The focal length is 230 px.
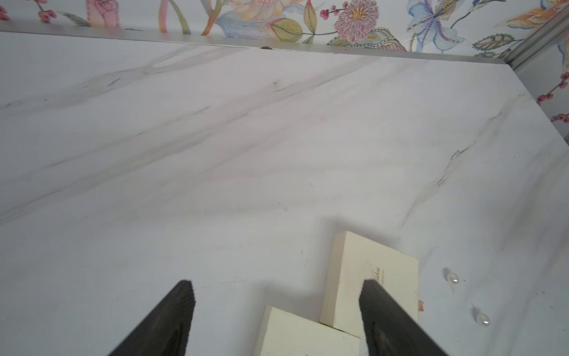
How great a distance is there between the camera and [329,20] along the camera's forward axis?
0.423m

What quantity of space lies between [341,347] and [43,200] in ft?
1.111

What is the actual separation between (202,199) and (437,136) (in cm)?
40.0

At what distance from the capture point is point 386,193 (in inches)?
13.42

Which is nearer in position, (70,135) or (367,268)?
(367,268)

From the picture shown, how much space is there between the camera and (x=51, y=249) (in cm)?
23.2

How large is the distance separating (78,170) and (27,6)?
0.882 ft

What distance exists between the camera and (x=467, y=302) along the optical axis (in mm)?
305

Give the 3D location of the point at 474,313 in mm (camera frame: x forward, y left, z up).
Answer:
(301, -234, -156)

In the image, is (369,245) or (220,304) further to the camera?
(369,245)

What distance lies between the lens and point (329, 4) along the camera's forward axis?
1.305 ft

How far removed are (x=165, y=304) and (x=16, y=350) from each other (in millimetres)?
247

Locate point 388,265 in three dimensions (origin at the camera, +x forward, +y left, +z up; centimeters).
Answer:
(26.3, -11.4, -8.9)

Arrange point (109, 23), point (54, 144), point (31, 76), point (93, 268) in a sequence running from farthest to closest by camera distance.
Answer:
1. point (109, 23)
2. point (31, 76)
3. point (54, 144)
4. point (93, 268)

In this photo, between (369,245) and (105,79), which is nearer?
(369,245)

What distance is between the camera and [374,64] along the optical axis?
0.451 metres

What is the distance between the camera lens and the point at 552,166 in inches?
17.36

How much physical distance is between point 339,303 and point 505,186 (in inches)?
14.43

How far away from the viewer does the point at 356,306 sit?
24.0 cm

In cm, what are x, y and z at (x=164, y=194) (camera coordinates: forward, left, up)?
(27.5, 14.4, -1.7)

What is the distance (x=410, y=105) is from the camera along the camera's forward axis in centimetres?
42.6

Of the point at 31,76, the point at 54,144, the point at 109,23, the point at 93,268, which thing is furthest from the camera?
the point at 109,23

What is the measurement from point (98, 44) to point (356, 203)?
17.49 inches
